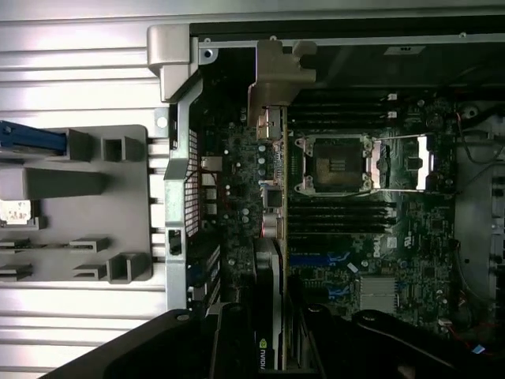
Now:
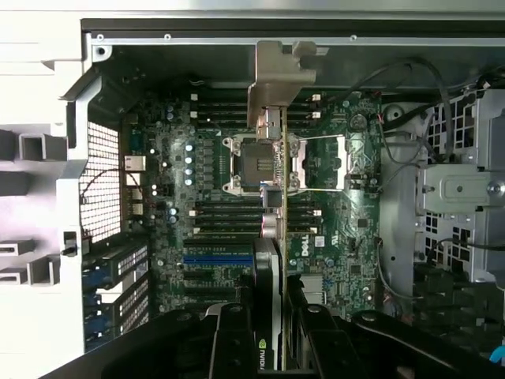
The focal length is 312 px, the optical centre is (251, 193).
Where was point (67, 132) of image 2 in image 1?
[168, 133]
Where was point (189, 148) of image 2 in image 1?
[262, 148]
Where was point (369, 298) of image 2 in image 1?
[445, 301]
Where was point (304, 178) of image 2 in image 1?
[378, 178]
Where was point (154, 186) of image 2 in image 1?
[227, 187]
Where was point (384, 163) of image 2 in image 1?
[461, 163]
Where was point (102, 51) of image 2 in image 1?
[208, 54]
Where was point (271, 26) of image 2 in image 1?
[376, 26]
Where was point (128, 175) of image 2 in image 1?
[204, 175]
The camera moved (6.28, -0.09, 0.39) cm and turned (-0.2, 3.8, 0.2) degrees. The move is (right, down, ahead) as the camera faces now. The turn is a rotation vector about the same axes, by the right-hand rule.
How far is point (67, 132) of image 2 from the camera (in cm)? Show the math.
In image 1: (168, 133)
Lens distortion: small
With the camera's turn undone = (168, 133) rotated by (0.2, -3.8, -0.2) degrees = (145, 131)
Disparity in x = 145 - 67 = 78 px
Pixels from centre = 145 - 251 = -106 px
Depth = (focal length * move right - pixels from centre * move ahead) / disparity = (312 * 6.28 - (-106) * 0.39) / 78 = (1959.36 - (-41.34)) / 78 = 2000.7 / 78 = 25.7 cm
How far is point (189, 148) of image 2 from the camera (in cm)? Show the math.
In image 1: (262, 148)
Lens distortion: small
With the camera's turn undone = (262, 148) rotated by (0.2, -3.8, -0.2) degrees = (241, 147)
Disparity in x = 241 - 189 = 52 px
Pixels from centre = 241 - 251 = -10 px
Depth = (focal length * move right - pixels from centre * move ahead) / disparity = (312 * 6.28 - (-10) * 0.39) / 52 = (1959.36 - (-3.9)) / 52 = 1963.26 / 52 = 37.8 cm
